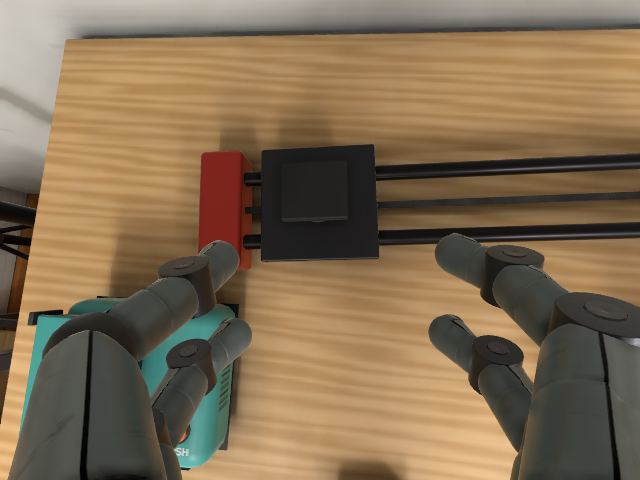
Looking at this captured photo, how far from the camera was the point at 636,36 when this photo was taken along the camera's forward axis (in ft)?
1.032

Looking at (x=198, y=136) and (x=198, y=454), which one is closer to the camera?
(x=198, y=454)

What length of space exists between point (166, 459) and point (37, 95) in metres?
0.685

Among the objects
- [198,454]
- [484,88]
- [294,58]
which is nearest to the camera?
[198,454]

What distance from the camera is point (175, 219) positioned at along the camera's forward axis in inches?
12.93

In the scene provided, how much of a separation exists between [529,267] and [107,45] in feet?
1.540

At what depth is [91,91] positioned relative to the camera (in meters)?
0.357

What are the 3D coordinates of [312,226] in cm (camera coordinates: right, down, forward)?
(-0.6, -1.1, 26.8)

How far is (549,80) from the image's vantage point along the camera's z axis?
1.036ft

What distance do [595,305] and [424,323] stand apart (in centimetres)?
23.6

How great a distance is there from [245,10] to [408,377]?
1.335ft

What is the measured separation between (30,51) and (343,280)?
51.1cm

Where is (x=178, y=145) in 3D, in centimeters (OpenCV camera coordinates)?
(-15.2, -10.1, 33.9)

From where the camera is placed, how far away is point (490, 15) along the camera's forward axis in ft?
1.079

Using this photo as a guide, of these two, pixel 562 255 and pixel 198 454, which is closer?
pixel 198 454

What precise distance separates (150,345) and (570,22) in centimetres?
47.2

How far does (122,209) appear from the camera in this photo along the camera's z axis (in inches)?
13.18

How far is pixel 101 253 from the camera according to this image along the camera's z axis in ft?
1.083

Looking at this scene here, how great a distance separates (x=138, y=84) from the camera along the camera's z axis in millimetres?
353

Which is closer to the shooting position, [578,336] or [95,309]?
[578,336]

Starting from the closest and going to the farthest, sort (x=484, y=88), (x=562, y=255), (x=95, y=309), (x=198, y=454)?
(x=198, y=454) → (x=95, y=309) → (x=562, y=255) → (x=484, y=88)

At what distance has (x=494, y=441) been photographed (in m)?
0.277

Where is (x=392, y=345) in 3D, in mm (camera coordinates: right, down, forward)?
(67, 98, 294)
